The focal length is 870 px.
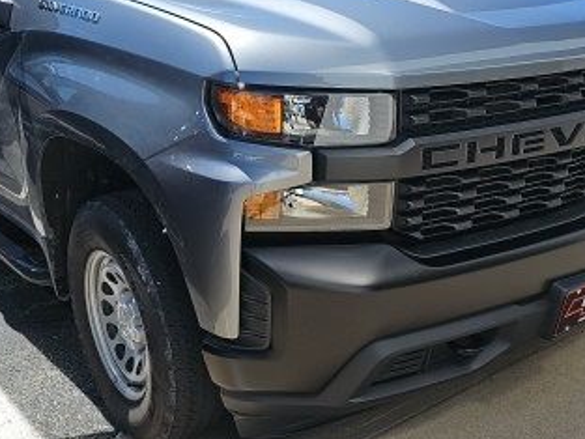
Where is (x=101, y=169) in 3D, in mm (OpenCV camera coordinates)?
(-619, -163, 2798)

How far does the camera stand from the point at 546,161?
2.42 metres

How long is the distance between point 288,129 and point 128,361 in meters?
1.15

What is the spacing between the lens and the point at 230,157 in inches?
82.6

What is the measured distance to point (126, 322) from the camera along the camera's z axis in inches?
107

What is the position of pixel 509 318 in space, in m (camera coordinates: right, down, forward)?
(0.58, 0.27, 2.34)

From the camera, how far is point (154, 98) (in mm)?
2281

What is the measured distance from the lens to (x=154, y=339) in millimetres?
2433

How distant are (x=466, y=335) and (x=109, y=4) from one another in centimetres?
137

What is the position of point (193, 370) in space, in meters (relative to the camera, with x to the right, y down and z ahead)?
(-0.28, 0.43, 2.44)

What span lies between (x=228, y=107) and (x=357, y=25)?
39cm

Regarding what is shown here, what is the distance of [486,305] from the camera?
2.31 metres

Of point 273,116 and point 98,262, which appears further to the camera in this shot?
point 98,262

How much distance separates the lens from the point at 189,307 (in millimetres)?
2388

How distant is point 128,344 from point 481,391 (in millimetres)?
1255

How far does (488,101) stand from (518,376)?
1297mm

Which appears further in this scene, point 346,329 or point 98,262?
point 98,262

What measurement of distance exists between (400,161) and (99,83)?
3.07ft

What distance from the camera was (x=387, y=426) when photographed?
2875 mm

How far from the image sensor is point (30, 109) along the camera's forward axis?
9.35 ft

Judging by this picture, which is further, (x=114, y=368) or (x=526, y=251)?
(x=114, y=368)
